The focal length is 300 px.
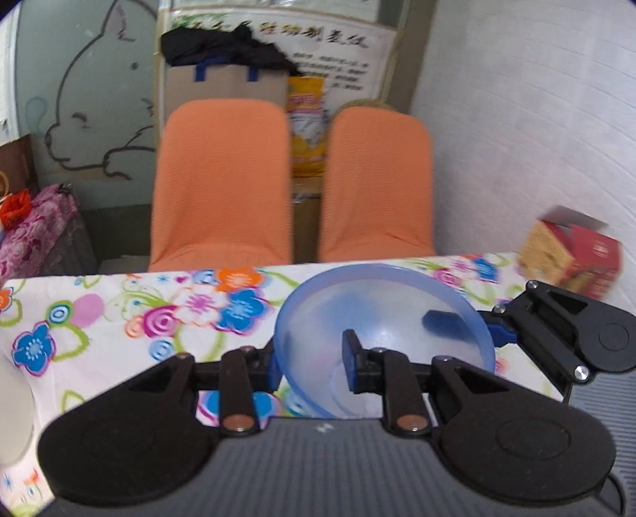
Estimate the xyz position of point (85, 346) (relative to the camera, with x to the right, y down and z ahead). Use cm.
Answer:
(-27.9, 9.4, 24.4)

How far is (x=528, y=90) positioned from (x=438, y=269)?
653 millimetres

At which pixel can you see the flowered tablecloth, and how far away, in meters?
(119, 326), 0.278 meters

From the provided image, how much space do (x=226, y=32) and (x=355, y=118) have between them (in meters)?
0.57

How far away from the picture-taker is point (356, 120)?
75.6 centimetres

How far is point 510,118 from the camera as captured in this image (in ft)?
2.24

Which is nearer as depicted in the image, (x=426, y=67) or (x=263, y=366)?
(x=263, y=366)

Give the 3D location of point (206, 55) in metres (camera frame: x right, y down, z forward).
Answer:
(-0.384, -0.656, 0.701)

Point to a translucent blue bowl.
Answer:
(381, 314)

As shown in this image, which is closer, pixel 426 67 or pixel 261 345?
pixel 261 345

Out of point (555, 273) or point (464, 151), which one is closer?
point (555, 273)

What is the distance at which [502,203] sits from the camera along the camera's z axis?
2.541ft

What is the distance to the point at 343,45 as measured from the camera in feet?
3.06

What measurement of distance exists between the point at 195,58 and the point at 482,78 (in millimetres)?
939

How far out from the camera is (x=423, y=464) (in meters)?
0.05

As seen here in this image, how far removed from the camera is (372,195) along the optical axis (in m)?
0.85

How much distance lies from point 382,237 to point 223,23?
99.1 centimetres

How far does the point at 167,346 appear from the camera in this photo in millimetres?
278

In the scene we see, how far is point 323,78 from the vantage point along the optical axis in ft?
3.34
